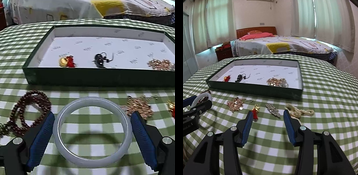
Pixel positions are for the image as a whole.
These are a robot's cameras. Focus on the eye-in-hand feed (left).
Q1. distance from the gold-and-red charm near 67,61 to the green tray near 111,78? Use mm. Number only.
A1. 95

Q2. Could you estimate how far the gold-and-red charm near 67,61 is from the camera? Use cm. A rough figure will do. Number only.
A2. 25

